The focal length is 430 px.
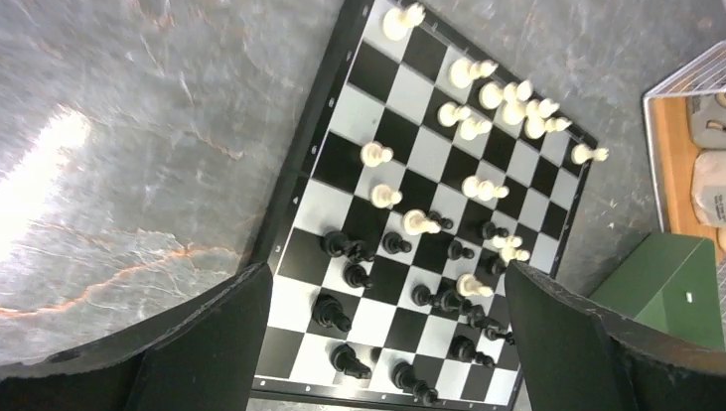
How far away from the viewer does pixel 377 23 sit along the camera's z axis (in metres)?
0.28

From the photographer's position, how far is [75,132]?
228mm

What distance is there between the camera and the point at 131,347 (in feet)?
0.26

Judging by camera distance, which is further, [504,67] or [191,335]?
[504,67]

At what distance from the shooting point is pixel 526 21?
36.7 centimetres

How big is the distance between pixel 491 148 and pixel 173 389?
30.3 cm

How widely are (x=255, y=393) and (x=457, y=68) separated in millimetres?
260

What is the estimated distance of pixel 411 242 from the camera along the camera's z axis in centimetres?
31.3

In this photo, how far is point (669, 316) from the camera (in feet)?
1.76

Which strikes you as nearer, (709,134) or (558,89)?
(558,89)

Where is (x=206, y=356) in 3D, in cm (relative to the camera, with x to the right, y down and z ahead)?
(-3.5, 3.4, 9.7)

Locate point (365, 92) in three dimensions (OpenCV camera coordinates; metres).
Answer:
(0.002, -0.074, 0.284)

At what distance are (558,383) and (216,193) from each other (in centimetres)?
21.8

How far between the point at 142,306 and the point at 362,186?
0.15 m

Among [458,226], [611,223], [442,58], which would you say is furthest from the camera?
[611,223]

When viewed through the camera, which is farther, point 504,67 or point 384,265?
point 504,67

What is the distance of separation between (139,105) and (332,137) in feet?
0.35

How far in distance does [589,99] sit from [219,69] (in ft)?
1.15

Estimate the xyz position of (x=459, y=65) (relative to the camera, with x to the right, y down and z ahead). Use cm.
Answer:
(7.1, -10.3, 31.2)

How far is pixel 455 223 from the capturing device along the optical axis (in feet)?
1.08

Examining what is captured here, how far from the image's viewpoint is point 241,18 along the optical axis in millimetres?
260

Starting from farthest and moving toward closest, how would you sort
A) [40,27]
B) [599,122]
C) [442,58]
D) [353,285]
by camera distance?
[599,122] > [442,58] > [353,285] > [40,27]

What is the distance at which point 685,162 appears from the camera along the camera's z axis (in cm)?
50.0
